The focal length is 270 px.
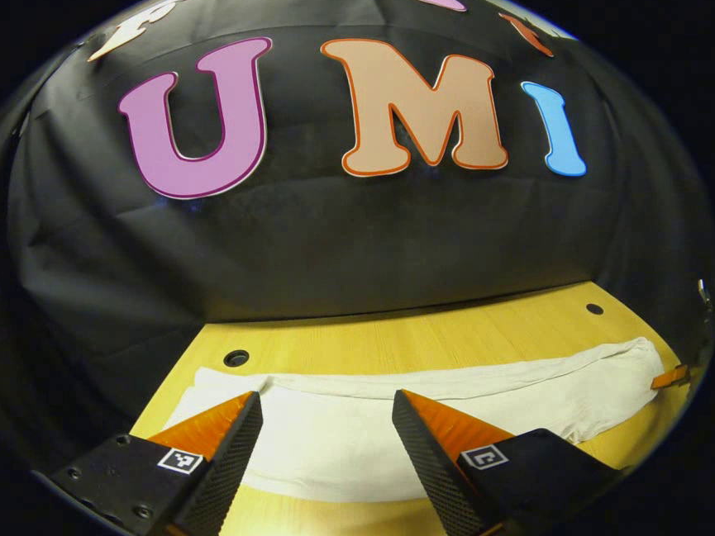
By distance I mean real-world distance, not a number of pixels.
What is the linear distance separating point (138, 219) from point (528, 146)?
0.20 meters

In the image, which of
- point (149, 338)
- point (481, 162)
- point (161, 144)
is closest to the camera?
point (161, 144)

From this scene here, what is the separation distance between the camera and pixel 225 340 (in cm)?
13.4

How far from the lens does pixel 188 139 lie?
80 millimetres

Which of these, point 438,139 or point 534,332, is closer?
point 438,139

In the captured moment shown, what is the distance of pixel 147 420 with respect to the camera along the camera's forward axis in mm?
73

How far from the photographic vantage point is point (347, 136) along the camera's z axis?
0.09 meters

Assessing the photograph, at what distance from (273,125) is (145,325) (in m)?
0.16

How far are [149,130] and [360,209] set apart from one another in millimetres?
105

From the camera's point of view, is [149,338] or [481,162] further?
[149,338]

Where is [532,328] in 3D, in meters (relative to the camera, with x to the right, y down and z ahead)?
(0.105, 0.038, 0.128)

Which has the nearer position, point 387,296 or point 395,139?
point 395,139

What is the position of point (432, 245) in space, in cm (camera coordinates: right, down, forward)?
(3.6, -1.2, 12.3)

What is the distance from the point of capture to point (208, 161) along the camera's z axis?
3.42 inches

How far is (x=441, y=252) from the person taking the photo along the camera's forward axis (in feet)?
0.41

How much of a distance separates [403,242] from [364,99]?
0.240 feet

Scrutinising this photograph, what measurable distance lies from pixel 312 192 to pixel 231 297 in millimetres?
78

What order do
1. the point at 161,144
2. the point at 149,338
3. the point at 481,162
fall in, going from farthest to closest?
1. the point at 149,338
2. the point at 481,162
3. the point at 161,144

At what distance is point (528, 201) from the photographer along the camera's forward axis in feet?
0.38

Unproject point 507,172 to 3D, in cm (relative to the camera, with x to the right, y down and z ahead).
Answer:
(7.4, -5.3, 10.6)

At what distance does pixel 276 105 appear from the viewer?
0.08 meters

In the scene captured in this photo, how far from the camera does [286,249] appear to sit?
117 mm

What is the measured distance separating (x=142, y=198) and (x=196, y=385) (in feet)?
0.35
